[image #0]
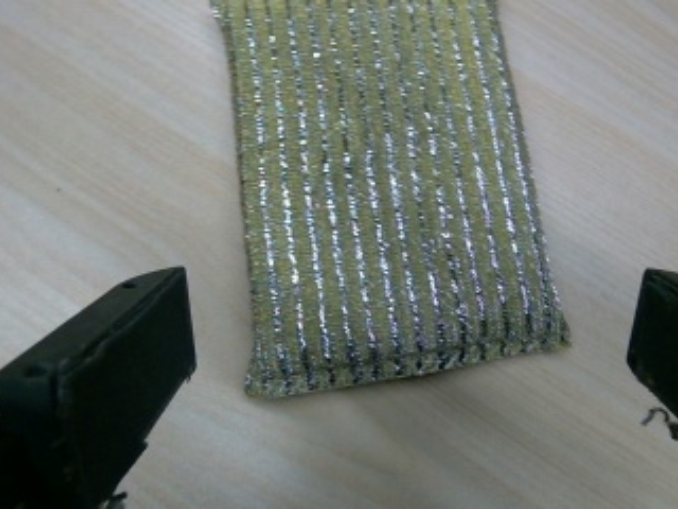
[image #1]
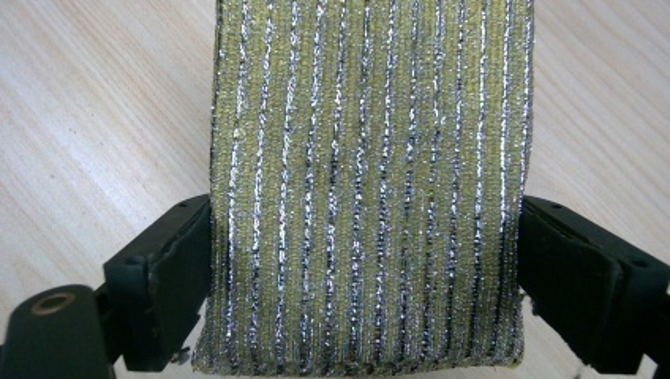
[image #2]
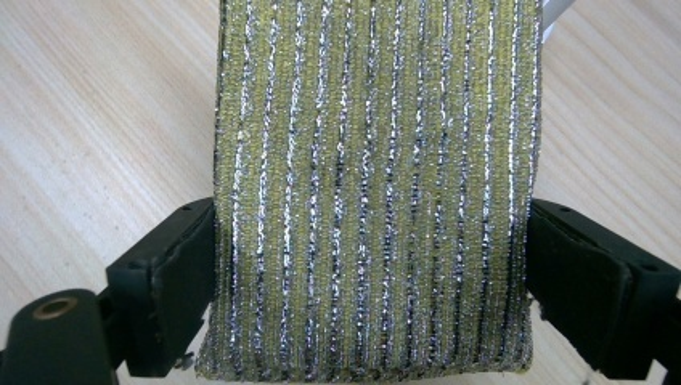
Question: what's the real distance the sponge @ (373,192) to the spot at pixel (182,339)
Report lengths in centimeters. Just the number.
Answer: 5.1

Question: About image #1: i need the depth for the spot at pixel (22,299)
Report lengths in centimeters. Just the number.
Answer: 14.1

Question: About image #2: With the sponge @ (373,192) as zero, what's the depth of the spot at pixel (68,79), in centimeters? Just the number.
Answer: 8.2

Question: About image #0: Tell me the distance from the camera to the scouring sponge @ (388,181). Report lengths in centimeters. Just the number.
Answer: 14.9

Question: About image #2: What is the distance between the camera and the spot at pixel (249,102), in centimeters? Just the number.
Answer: 8.3

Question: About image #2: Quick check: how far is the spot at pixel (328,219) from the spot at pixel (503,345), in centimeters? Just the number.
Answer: 5.4

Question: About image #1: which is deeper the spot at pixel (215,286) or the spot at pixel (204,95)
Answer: spot at pixel (204,95)

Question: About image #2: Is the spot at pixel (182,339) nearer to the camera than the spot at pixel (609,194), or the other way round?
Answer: spot at pixel (182,339)

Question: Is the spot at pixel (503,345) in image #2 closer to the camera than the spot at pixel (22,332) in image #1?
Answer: No

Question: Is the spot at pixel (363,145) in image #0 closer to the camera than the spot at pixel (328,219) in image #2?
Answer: No

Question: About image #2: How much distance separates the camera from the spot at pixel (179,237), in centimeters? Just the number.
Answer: 7.0

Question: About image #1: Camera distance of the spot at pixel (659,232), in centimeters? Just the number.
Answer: 17.0

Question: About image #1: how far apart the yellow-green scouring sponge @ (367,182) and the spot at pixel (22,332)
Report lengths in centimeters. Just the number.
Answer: 6.8

